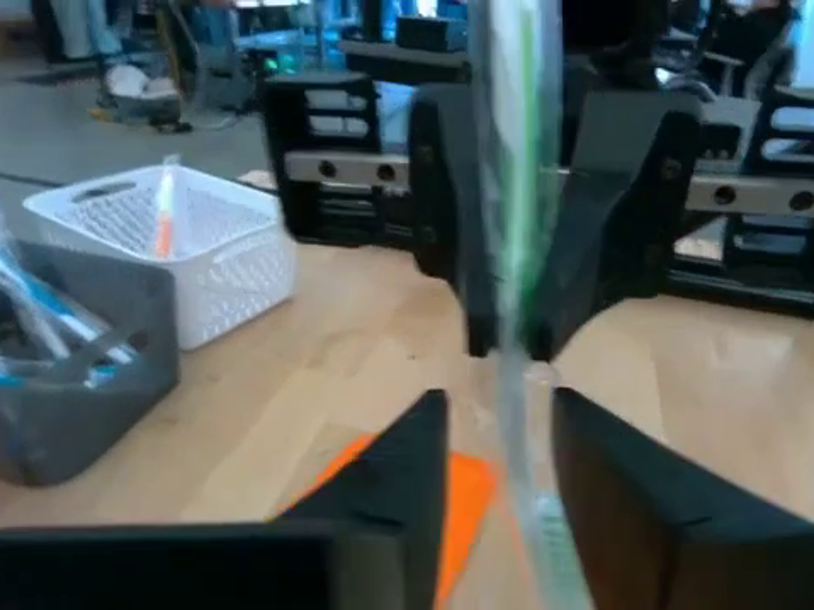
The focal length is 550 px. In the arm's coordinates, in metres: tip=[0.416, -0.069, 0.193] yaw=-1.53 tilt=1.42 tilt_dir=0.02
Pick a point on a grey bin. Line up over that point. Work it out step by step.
Grey bin: at (29, 449)
Where the gripper would land: (495, 407)
Gap right in the picture ≈ -0.222 m
Gap up in the picture ≈ 0.139 m, after correcting for the viewing angle (in raw pixels, the point is below the landing spot)
Picture right, in the arm's axes = (cos(yaw), sin(yaw)) = (cos(-1.53), sin(-1.53)) = (0.041, -0.999)
Picture up, in the arm's axes = (-sin(yaw), cos(yaw)) = (0.999, 0.041)
Move = gap right · picture right + gap up · picture up = -0.222 · (0.041, -0.999) + 0.139 · (0.999, 0.041) = (0.130, 0.227) m
Target = tip + move = (0.416, -0.069) + (0.130, 0.227) = (0.546, 0.158) m
Length of the move = √(0.130² + 0.227²) = 0.262 m
Lined up to begin with (within 0.02 m)? 0.262 ≥ 0.02, so no
